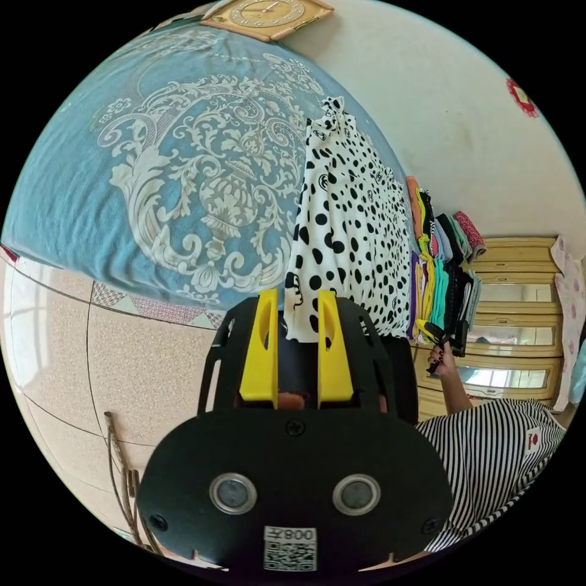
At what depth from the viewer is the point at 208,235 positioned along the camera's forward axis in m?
0.203

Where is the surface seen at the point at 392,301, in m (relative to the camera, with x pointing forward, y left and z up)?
(0.618, -0.383, -0.012)

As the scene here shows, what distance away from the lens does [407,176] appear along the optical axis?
3.326 feet

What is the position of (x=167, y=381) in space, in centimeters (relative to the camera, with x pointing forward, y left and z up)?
(71.1, 69.9, -45.6)

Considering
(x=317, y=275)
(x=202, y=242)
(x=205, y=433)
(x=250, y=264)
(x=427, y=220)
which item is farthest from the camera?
(x=427, y=220)

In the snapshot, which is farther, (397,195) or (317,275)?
(397,195)

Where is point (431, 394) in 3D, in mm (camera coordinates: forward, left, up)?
(1566, -1735, -1227)

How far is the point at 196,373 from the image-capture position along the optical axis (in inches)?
32.55

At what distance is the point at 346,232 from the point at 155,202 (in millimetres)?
389

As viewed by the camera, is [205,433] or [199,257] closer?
[205,433]

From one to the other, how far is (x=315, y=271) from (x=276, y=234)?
99mm

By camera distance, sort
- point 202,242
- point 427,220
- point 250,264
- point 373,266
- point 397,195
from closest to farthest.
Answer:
1. point 202,242
2. point 250,264
3. point 373,266
4. point 397,195
5. point 427,220

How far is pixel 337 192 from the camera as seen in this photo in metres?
0.400

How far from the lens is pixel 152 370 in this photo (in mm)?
661

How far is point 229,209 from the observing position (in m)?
0.223

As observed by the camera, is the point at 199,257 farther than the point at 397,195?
No

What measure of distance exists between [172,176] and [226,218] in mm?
106

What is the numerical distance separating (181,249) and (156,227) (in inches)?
1.73

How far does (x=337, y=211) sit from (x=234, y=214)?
0.857 ft

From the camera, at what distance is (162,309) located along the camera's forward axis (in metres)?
0.718

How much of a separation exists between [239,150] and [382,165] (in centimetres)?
84.6

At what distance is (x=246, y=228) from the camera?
0.798ft

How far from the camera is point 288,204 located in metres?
0.299
